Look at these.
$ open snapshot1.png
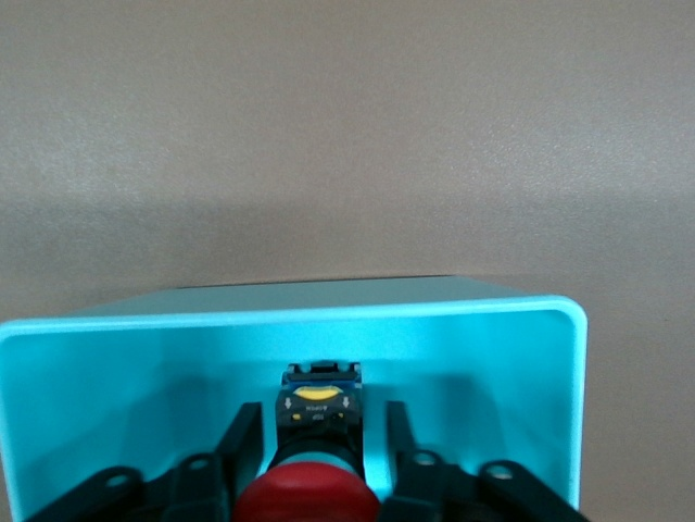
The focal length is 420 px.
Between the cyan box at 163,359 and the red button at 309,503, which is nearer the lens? red button
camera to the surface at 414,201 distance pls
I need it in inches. 6.5
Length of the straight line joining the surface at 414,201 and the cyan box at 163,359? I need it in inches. 4.7
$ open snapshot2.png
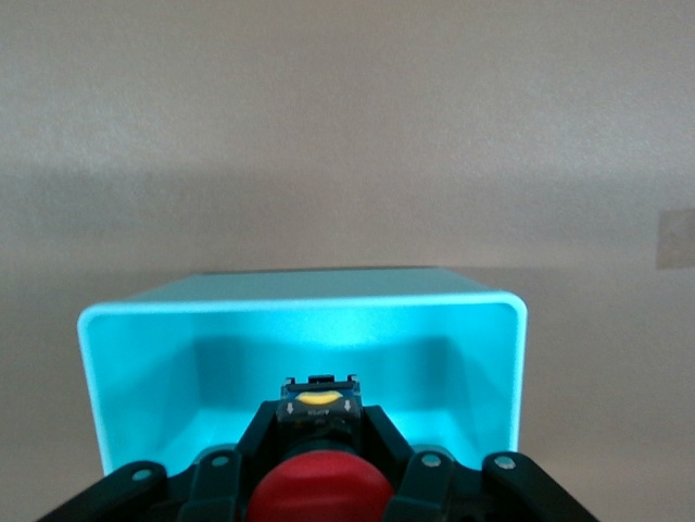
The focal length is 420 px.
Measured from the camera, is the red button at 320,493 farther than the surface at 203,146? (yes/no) no
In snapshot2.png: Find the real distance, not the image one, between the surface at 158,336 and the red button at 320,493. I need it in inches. 4.2
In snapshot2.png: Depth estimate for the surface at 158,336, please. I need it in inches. 6.9
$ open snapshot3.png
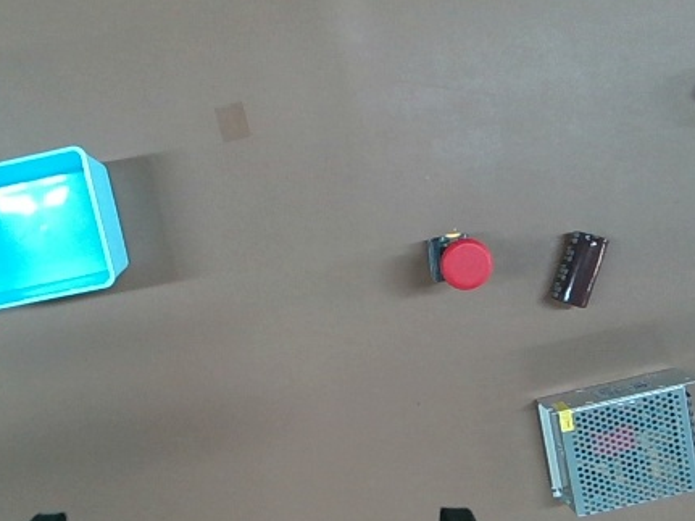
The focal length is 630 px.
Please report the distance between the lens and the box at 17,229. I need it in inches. 20.5
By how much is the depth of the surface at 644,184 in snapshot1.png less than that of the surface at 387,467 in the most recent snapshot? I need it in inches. 15.8
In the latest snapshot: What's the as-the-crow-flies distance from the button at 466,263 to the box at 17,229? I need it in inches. 14.9
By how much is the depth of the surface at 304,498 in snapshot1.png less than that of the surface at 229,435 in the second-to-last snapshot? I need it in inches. 4.9
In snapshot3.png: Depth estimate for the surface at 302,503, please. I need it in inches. 22.2
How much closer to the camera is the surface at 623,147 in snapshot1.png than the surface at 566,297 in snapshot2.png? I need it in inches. 1.8
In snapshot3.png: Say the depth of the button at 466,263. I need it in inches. 18.9
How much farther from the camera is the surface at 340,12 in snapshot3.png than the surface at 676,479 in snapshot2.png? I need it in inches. 11.5
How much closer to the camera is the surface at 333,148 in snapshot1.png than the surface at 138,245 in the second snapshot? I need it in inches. 1.4
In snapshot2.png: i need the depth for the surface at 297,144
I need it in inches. 7.5
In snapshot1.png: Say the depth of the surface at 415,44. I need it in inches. 6.2
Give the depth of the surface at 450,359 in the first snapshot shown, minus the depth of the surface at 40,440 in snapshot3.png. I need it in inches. -14.4
